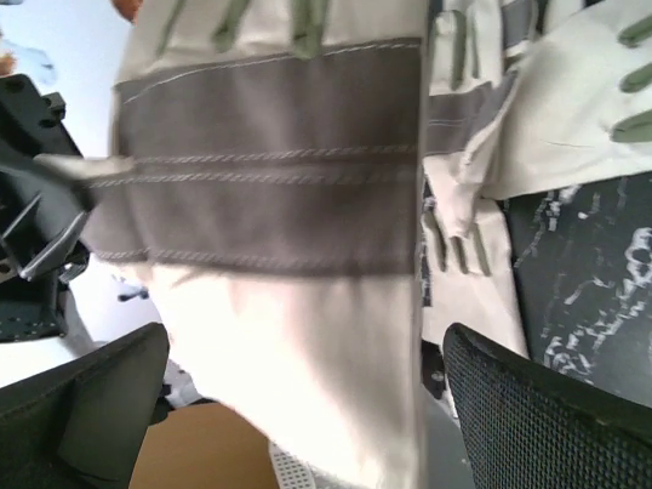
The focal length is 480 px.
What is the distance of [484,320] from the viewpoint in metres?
0.52

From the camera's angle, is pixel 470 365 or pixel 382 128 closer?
pixel 470 365

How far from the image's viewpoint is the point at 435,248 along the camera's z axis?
1.954 feet

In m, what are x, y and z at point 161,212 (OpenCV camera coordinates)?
(-0.064, -0.012, 0.186)

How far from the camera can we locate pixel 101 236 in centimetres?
19.0

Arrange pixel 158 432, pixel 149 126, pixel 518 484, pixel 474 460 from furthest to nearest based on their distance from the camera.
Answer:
pixel 158 432 → pixel 149 126 → pixel 474 460 → pixel 518 484

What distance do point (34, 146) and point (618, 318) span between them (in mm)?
420

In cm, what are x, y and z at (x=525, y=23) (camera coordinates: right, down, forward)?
(17.5, -19.3, 42.8)

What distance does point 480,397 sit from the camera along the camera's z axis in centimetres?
11.6

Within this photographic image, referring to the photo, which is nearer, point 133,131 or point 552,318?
point 133,131

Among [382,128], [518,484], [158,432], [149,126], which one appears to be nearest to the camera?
[518,484]

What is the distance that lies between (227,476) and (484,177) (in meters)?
0.95

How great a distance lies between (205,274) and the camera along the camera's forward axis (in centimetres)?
18.2

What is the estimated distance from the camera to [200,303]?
7.46 inches

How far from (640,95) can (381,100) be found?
0.30m

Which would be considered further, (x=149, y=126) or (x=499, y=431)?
(x=149, y=126)

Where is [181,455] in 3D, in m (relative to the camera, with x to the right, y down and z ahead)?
(-0.342, 0.498, 1.086)

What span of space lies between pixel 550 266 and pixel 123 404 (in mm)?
422

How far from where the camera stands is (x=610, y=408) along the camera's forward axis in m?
0.08

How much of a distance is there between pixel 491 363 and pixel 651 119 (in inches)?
12.76

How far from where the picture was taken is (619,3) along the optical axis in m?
0.36

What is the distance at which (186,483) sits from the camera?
1054 millimetres

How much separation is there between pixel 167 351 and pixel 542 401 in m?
0.11
